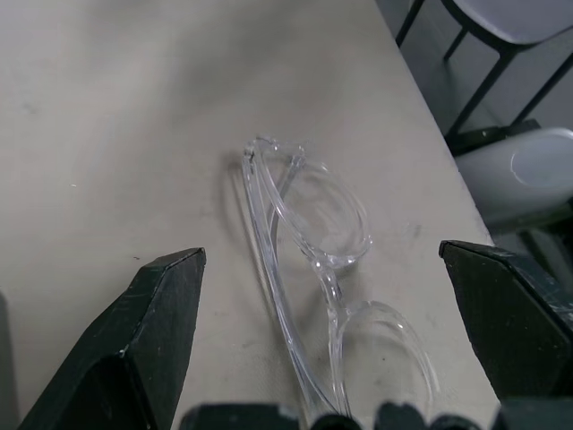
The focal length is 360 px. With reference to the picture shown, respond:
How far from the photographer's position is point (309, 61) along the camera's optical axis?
167mm

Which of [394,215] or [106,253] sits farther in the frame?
[394,215]

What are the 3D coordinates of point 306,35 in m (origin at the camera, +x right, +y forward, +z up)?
(0.010, 0.174, 0.090)

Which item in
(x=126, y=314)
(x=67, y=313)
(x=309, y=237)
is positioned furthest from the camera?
(x=309, y=237)

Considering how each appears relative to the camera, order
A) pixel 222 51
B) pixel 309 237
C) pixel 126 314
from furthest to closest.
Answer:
pixel 222 51 → pixel 309 237 → pixel 126 314

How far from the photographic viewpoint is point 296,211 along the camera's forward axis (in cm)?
13.6

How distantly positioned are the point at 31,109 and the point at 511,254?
0.557 ft

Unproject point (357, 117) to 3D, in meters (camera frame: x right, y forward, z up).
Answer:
(0.032, 0.159, 0.044)

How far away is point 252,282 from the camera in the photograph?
0.123 metres

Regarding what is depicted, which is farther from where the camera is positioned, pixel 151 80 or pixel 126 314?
pixel 151 80

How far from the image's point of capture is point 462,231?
0.144 meters

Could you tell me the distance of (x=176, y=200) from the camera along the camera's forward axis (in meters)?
0.131

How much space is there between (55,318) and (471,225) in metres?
0.155

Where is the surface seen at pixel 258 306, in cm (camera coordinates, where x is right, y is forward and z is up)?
(-1.0, 12.0, -3.1)

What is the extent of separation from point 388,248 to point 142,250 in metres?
0.089

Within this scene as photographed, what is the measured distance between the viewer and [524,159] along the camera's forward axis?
0.337m

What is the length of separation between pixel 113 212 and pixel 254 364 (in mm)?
72

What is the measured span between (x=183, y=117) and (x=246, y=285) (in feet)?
0.243

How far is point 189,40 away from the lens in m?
0.162

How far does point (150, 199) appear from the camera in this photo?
130 millimetres

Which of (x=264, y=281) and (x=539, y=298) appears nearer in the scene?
(x=539, y=298)

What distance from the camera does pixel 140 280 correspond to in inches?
2.94
